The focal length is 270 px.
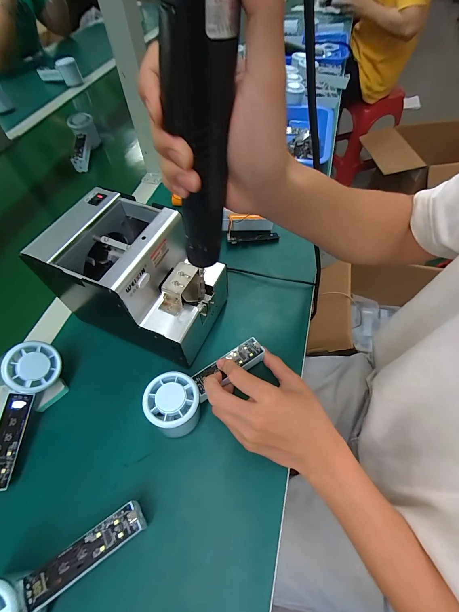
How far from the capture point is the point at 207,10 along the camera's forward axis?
4.85 inches

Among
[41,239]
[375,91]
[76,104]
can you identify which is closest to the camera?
[41,239]

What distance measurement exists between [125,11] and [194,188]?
412mm

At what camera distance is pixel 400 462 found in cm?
29.9

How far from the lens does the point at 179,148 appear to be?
17.0cm

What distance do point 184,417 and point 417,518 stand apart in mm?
246

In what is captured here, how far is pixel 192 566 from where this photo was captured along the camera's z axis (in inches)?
10.38

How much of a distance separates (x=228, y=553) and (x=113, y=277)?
0.291 m

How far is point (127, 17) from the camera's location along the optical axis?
39.5 centimetres

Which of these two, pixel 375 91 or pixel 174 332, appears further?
pixel 375 91

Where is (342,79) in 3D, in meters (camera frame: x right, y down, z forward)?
(0.325, -0.652, 0.790)

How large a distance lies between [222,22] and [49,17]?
1659mm

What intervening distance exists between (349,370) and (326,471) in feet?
0.773

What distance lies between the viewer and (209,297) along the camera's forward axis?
0.340 meters

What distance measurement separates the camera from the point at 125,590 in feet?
0.834

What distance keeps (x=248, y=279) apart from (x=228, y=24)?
0.324 meters

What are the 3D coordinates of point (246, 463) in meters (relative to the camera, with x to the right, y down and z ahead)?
(0.018, 0.173, 0.300)

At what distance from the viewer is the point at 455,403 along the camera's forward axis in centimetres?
24.1

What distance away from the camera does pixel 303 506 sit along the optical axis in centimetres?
36.5

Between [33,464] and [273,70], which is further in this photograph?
[33,464]

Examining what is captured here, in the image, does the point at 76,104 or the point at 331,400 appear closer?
the point at 331,400

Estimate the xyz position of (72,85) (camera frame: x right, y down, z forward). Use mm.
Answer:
(-523, -736, 914)

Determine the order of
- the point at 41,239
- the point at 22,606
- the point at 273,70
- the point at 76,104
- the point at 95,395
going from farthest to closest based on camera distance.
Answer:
the point at 76,104
the point at 95,395
the point at 41,239
the point at 22,606
the point at 273,70
